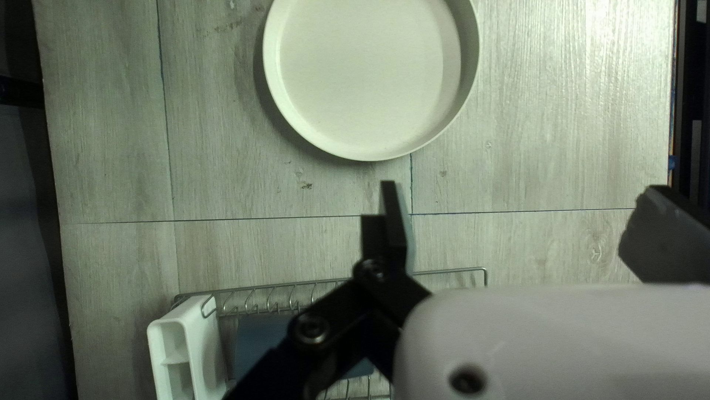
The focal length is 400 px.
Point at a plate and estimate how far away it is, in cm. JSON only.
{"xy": [371, 60], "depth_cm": 47.8}
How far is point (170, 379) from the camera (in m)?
0.46
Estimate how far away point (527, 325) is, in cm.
7.3
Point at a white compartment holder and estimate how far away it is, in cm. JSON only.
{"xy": [196, 368], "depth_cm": 45.0}
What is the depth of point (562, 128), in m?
0.48
